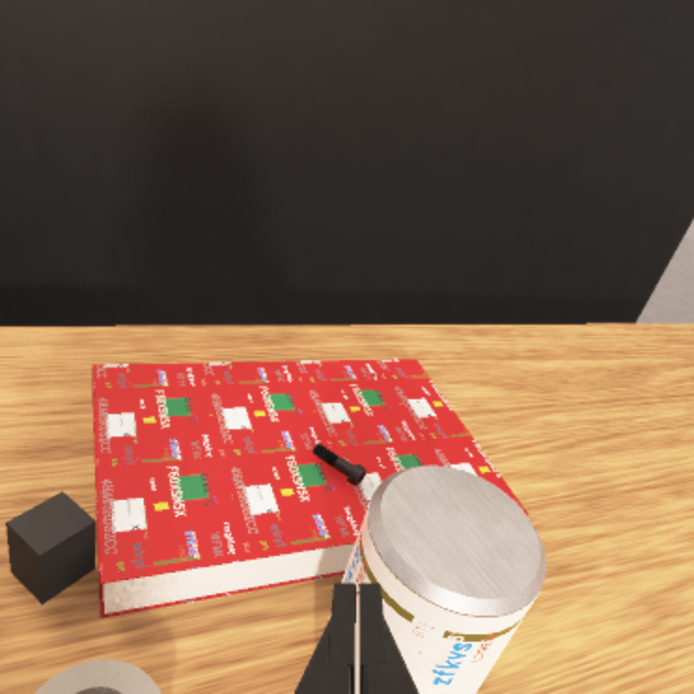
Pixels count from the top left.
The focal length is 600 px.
<question>Checking: how far is the block at pixel x=51, y=547 from my camera right now?</question>
<answer>approximately 0.274 m</answer>
<question>Checking: how far is the bolt at pixel x=340, y=465 from my camera right now?</question>
<answer>approximately 0.360 m</answer>
<question>Checking: how far is the book at pixel x=250, y=471 from my camera right now?</question>
<answer>approximately 0.352 m</answer>
